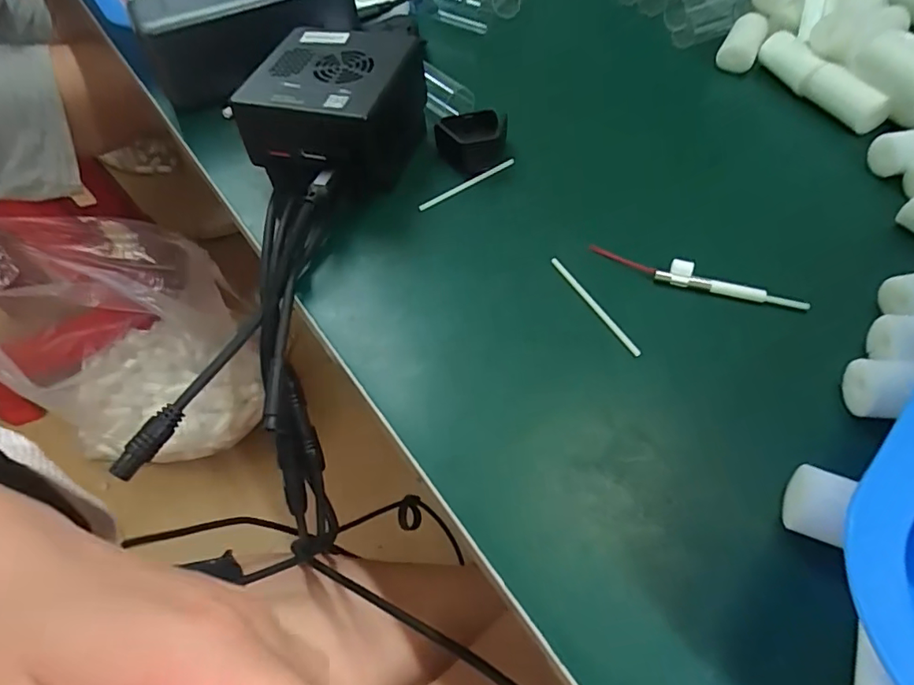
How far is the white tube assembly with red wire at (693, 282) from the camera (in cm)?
23.1
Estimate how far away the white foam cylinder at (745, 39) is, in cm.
32.7
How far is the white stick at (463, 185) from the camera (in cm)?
27.9
